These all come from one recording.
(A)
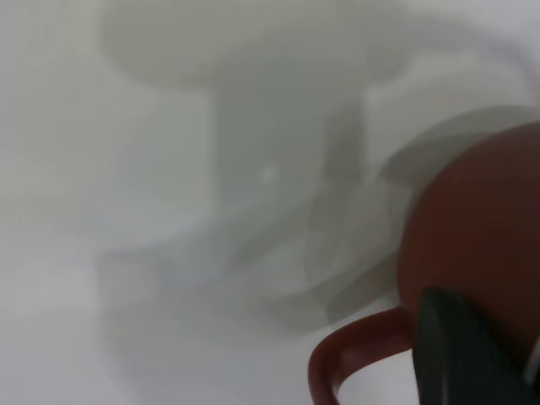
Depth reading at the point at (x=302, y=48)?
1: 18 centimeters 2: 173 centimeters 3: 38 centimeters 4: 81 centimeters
1: 18 centimeters
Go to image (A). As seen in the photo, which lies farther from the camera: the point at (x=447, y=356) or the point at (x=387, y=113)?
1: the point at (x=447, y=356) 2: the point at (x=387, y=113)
2: the point at (x=387, y=113)
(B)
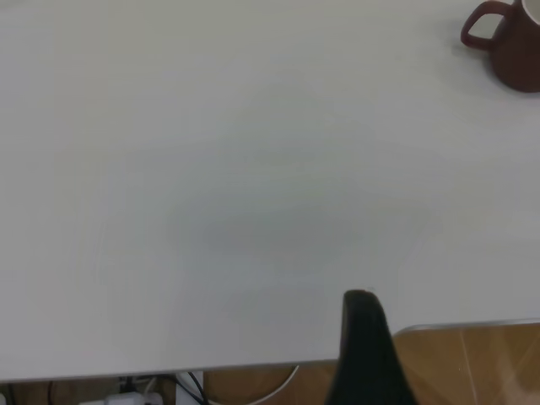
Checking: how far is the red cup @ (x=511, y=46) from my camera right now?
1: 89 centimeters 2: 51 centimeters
2: 51 centimeters
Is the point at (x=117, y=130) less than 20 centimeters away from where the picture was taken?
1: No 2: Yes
1: No
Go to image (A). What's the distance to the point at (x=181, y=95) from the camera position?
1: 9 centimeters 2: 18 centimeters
2: 18 centimeters
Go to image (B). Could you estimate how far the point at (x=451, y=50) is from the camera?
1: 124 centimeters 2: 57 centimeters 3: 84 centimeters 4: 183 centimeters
2: 57 centimeters
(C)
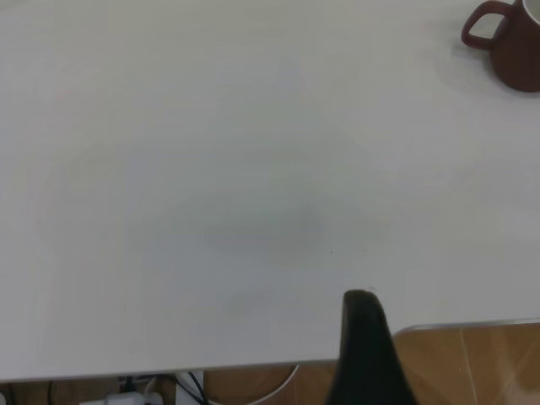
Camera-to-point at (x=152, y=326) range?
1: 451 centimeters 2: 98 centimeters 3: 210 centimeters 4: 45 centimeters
4: 45 centimeters
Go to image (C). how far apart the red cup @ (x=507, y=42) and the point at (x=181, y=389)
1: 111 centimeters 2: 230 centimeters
1: 111 centimeters
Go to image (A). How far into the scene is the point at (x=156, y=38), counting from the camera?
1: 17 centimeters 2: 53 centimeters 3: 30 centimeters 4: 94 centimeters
1: 17 centimeters
